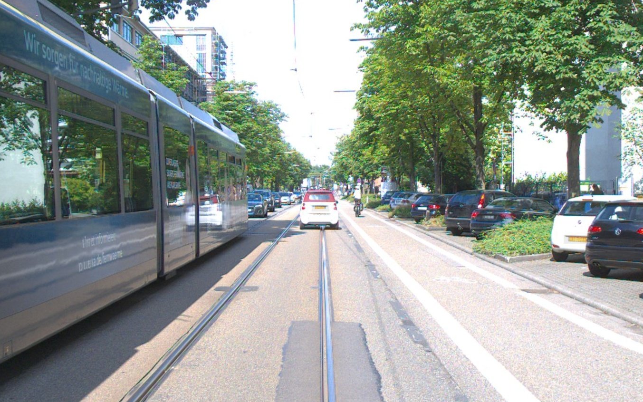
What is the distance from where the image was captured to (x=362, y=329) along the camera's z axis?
8552 millimetres

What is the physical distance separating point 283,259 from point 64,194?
10596mm

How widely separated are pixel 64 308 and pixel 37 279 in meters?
0.75

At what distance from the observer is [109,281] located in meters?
8.58

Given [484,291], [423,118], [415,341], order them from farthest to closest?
[423,118]
[484,291]
[415,341]

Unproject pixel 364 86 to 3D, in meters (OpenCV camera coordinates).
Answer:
(3.43, -8.63, 60.71)

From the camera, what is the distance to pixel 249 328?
8665 millimetres

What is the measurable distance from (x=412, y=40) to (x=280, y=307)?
23.9 metres

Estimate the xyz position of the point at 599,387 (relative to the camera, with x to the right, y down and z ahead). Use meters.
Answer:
(2.30, 1.46, 6.31)

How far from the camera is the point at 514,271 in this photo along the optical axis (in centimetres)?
1592

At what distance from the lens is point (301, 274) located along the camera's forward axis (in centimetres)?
1440

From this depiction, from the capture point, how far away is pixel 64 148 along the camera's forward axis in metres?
7.22

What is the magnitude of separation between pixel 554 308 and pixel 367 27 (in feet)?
79.0

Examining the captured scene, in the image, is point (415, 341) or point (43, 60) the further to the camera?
point (415, 341)

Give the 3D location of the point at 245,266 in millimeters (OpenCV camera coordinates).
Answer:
(-1581, 1296, 16017)

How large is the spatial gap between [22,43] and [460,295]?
744 centimetres

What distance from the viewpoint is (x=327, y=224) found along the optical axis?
30550 mm

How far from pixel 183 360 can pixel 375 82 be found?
4291 centimetres

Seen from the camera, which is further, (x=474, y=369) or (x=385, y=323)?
(x=385, y=323)

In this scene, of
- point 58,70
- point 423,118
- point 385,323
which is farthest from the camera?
point 423,118

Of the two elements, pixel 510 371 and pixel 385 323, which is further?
pixel 385 323

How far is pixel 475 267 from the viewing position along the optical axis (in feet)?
54.0

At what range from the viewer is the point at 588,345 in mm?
8033
